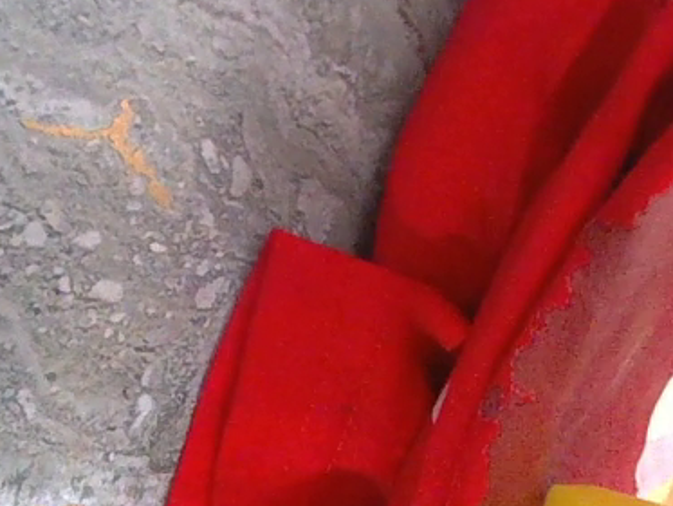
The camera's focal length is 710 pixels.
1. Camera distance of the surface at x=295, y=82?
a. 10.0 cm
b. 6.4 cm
a
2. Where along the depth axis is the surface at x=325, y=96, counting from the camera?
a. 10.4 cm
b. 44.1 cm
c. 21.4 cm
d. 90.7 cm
a
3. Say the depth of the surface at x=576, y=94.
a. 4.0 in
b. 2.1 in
a
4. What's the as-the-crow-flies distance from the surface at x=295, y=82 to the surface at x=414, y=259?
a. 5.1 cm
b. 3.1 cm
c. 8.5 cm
b
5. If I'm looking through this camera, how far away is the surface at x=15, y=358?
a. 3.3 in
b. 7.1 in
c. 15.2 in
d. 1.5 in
a
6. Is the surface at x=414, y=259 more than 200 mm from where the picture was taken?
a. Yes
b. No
b
